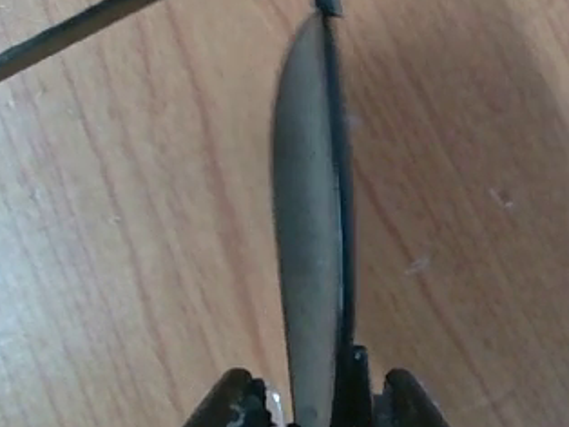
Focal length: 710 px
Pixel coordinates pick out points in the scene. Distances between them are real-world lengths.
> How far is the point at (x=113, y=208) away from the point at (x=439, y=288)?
6.1 centimeters.
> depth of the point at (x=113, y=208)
13.1 centimeters.
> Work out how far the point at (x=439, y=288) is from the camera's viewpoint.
12.7 centimeters.
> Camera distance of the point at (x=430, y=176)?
12.6 centimeters.
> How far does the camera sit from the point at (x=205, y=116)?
12.8 centimeters.
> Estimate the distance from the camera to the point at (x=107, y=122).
12.9 centimeters.
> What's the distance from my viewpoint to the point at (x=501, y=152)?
12.4 centimeters.
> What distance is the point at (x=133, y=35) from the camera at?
12.7 centimeters.
